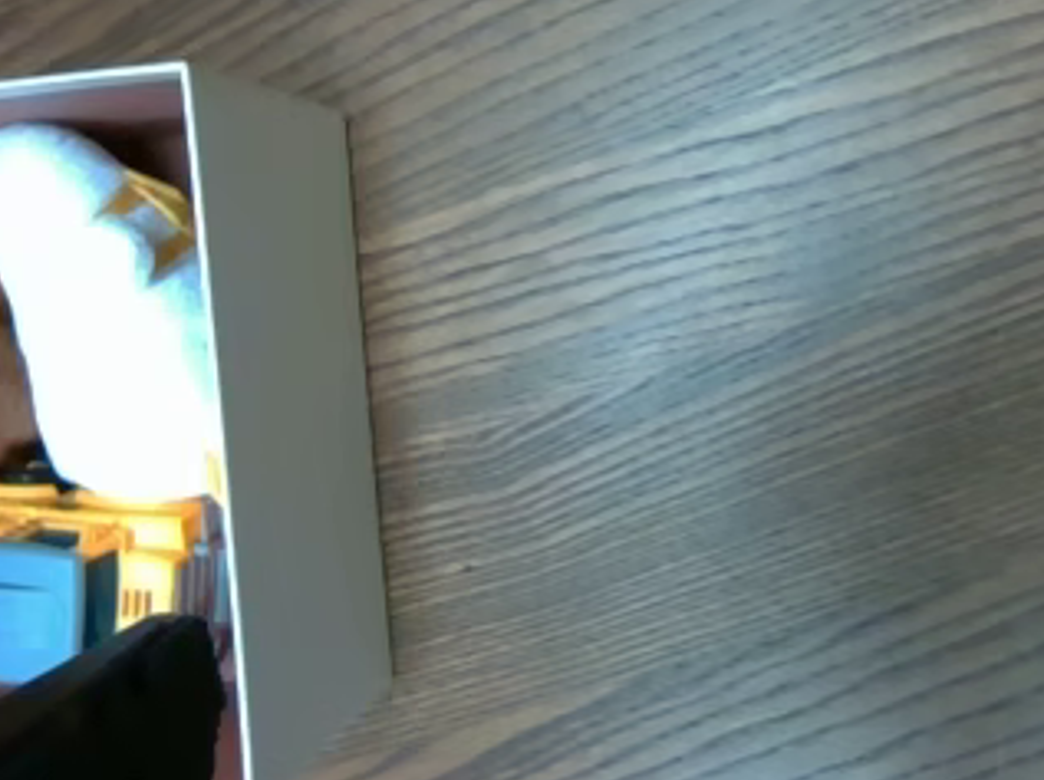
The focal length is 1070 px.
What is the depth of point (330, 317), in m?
0.332
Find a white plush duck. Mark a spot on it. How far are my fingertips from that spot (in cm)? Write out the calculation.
Where the fingertips would meet: pixel (670, 680), depth ≈ 9.5 cm
White plush duck: pixel (77, 222), depth ≈ 29.9 cm
Ahead = object depth − fingertip depth = 29.9 − 9.5 = 20.4 cm
Right of the fingertips ≈ -16.7 cm
Down from the fingertips ≈ -5.4 cm
Total distance = √(ahead² + right² + down²) = √(20.4² + (-16.7)² + (-5.4)²) = 26.9 cm
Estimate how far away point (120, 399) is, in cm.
29.9
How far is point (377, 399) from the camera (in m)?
0.358
